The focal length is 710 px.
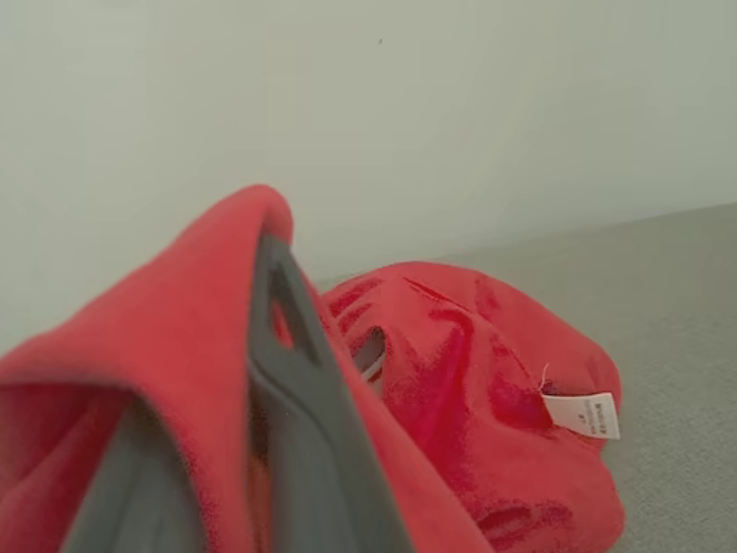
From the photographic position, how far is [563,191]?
0.920 m

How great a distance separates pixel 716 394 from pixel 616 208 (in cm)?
55.2

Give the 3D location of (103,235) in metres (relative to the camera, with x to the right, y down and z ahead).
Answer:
(-0.250, -0.038, 0.635)

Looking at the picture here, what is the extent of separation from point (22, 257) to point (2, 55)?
180mm

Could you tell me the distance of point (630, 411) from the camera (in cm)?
44.1

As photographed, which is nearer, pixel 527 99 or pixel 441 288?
pixel 441 288

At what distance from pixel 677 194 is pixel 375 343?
0.827 metres

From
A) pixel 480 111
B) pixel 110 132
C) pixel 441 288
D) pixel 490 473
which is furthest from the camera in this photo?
pixel 480 111

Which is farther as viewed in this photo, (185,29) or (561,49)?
(561,49)

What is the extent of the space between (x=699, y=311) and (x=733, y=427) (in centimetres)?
13.6

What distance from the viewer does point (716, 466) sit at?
0.402 meters

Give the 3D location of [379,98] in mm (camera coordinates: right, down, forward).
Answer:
(12, -188, 735)

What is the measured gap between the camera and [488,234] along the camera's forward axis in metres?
0.880

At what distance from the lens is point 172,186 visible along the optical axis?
653mm

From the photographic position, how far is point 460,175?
0.828 metres

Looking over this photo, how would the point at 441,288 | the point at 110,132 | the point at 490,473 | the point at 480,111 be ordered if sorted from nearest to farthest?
the point at 490,473
the point at 441,288
the point at 110,132
the point at 480,111

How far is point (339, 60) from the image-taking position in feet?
2.285

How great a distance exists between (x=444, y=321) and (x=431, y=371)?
0.102 feet

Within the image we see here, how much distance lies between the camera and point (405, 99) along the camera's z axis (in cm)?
75.3

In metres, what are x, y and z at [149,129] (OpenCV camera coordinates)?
(-0.201, -0.136, 0.620)

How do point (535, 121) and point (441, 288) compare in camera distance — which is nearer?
point (441, 288)

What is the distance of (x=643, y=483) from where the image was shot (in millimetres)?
388

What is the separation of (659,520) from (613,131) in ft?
2.151
